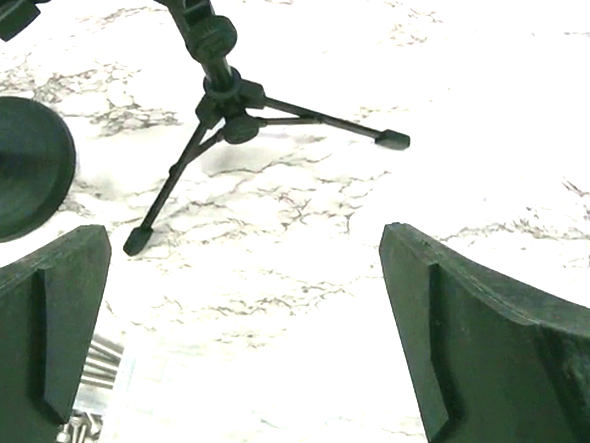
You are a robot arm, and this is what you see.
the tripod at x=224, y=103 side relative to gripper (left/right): Left.
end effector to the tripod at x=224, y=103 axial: 12.9 cm.
